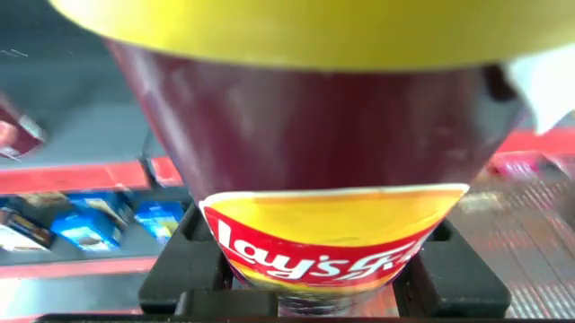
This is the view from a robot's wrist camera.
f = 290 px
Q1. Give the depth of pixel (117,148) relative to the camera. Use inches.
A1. 17.8 inches

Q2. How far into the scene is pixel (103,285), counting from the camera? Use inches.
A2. 38.3 inches

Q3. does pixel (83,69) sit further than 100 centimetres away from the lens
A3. nope

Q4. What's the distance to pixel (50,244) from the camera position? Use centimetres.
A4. 78.6 centimetres

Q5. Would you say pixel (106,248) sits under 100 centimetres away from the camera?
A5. yep

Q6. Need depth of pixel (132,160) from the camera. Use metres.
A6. 0.436 metres

